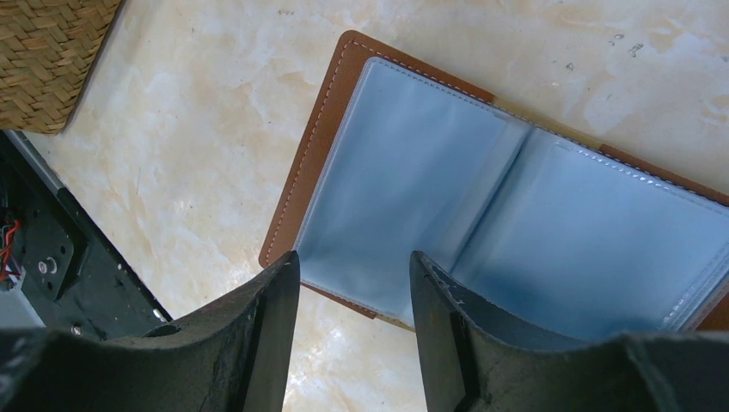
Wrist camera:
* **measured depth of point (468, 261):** 144 millimetres
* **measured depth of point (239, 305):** 90 millimetres
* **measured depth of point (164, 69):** 215 millimetres
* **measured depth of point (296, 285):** 134 millimetres
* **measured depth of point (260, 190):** 198 millimetres
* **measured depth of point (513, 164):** 133 millimetres
